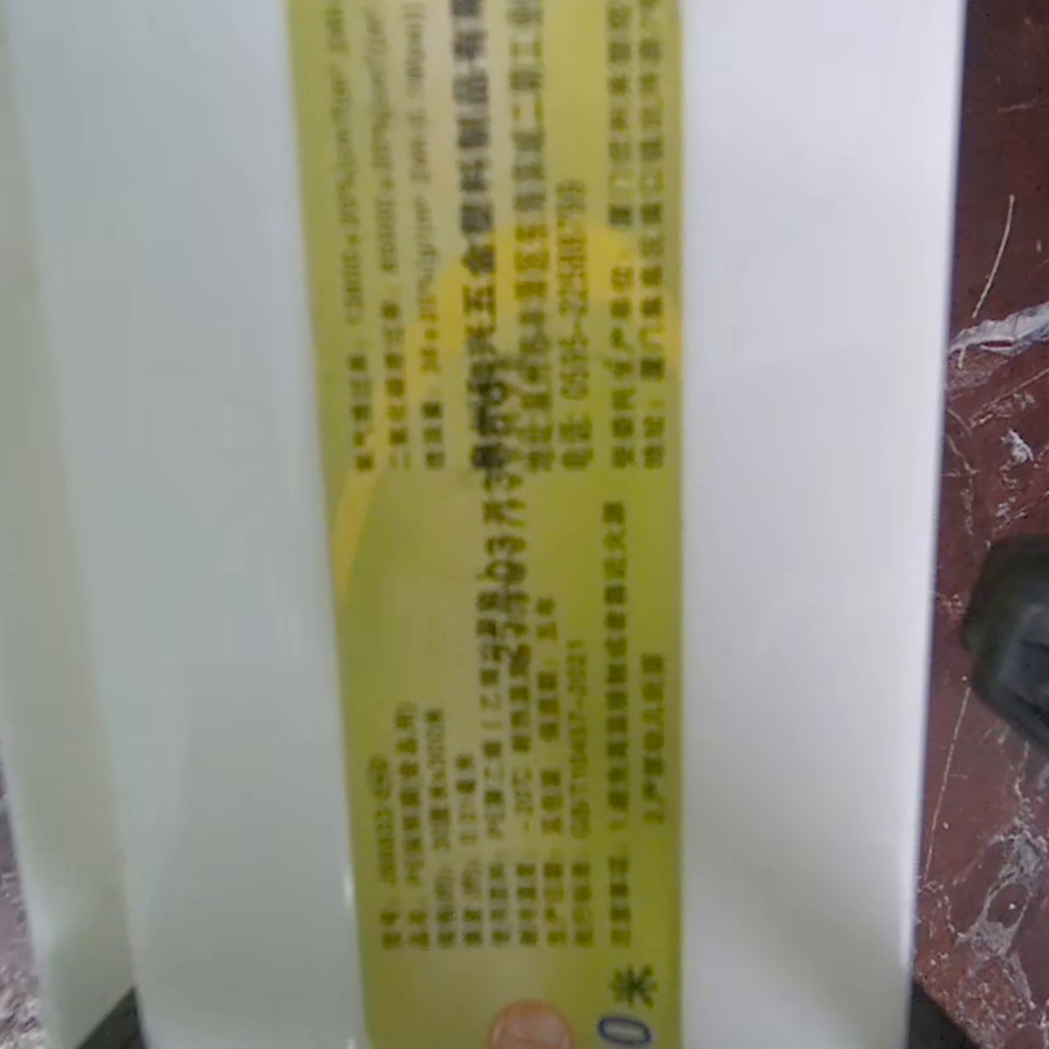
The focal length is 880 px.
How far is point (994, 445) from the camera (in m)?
0.266
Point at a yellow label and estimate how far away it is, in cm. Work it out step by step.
Location: (493, 419)
Edge pixels: (329, 521), (679, 519)
Size in pixels = √((679 − 329)² + (521 − 519)²) = 350 px
True size ≈ 2.8 cm
Depth = focal length × true size ÷ size in pixels = 880 × 2.8 ÷ 350 = 7.0 cm
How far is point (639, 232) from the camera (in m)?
0.068
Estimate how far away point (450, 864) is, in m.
0.078
